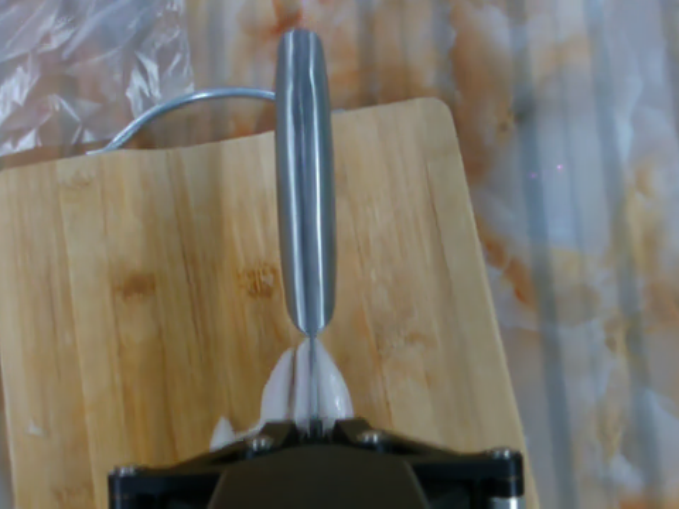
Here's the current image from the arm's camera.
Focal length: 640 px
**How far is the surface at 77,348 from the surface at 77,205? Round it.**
7 cm

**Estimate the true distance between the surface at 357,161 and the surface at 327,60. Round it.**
7 cm

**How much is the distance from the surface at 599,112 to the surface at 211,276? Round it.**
21 cm

